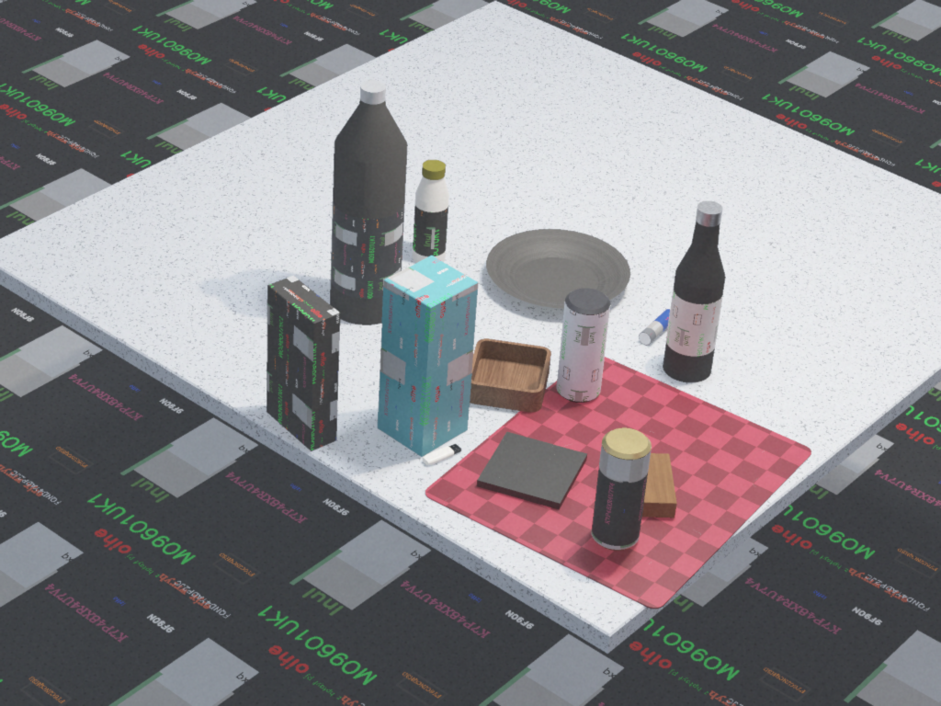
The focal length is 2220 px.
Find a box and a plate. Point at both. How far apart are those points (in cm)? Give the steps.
Box: at (426, 355), depth: about 245.2 cm
Plate: at (556, 266), depth: about 287.1 cm
Offset in the image plane: about 19.7 cm
Depth offset = 287.1 - 245.2 = 41.9 cm
Straight-line distance = sqrt(offset in the image plane^2 + depth offset^2) = sqrt(19.7^2 + 41.9^2) = 46.3 cm
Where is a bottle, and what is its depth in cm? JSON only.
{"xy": [431, 212], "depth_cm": 281.2}
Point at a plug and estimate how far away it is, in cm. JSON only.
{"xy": [441, 454], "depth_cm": 252.8}
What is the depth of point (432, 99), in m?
3.220
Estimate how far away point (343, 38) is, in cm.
497.6
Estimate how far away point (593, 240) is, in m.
2.895
